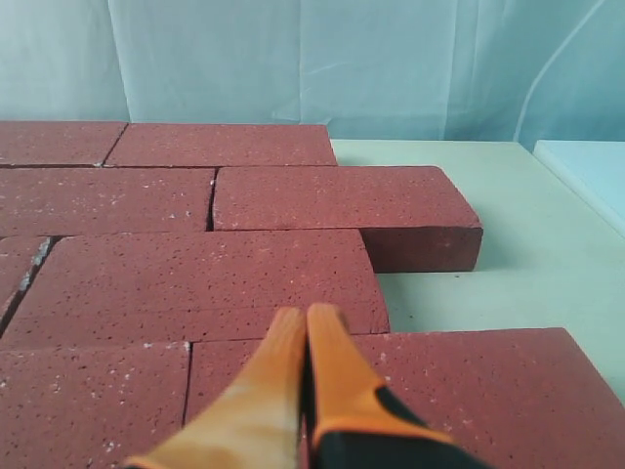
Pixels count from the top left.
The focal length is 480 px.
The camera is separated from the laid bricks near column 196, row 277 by 34.3 cm.
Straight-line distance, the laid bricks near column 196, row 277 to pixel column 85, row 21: 46.6 cm.
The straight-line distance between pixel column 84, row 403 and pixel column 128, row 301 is 7.9 cm.
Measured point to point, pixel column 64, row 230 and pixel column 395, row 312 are 27.7 cm apart.
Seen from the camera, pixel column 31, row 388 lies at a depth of 25.9 cm.
